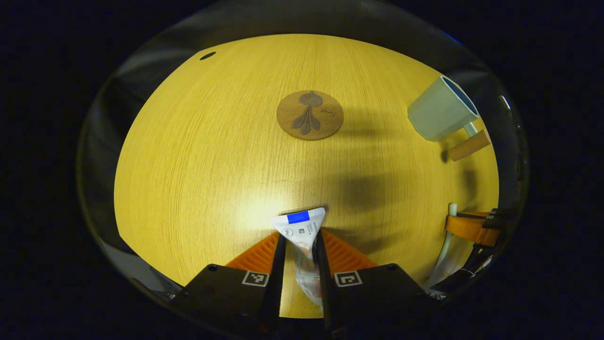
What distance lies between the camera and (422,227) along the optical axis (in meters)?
0.137

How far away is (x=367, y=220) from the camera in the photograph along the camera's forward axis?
0.466ft

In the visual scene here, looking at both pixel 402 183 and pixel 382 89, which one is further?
pixel 382 89

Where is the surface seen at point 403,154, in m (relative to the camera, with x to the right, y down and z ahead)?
(0.129, -0.028, 0.159)

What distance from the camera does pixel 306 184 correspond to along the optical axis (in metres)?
0.151

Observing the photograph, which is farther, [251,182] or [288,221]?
[251,182]

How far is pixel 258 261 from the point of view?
0.283ft

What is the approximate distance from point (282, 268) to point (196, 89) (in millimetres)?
336

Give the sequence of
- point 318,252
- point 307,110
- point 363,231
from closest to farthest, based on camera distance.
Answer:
point 318,252
point 363,231
point 307,110

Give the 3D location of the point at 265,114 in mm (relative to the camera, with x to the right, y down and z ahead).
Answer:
(-45, -84, 170)

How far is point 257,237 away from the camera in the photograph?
0.455 feet

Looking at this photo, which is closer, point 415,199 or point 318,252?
point 318,252

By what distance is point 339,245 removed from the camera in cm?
11.0

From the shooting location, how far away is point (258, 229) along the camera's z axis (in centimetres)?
14.1

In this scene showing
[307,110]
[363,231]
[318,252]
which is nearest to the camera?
[318,252]

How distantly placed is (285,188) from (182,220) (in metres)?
0.147

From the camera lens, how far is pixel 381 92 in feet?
0.602

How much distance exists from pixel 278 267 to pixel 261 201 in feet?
0.258

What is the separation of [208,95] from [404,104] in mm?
326

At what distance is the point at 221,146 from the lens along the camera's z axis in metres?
0.160

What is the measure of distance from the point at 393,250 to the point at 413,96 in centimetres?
29.3

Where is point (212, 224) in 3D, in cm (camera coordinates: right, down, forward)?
(-10.2, 6.5, 14.0)

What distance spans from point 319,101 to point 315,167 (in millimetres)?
101
